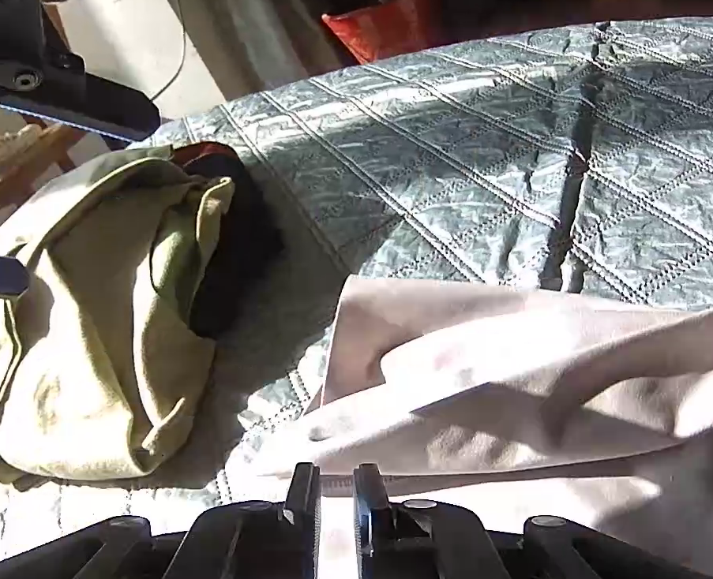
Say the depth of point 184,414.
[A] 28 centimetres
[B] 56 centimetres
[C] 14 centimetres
[A] 28 centimetres
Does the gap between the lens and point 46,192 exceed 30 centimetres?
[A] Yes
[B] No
[A] Yes
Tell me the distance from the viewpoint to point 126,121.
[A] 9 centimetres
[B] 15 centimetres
[B] 15 centimetres
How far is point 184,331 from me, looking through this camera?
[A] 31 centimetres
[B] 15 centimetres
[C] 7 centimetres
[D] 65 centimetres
[A] 31 centimetres
